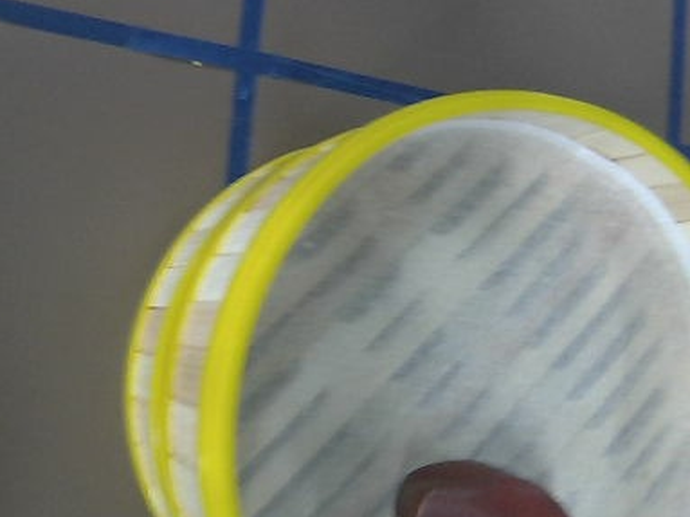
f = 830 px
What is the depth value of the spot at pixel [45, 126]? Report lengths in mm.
It's 326mm away.
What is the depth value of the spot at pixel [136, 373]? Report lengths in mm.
It's 324mm away.
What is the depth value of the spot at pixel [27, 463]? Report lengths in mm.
It's 316mm away.
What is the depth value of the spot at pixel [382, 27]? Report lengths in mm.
It's 392mm away.
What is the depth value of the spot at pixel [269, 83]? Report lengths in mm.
It's 367mm away.
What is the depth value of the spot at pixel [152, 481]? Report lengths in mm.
It's 302mm away.
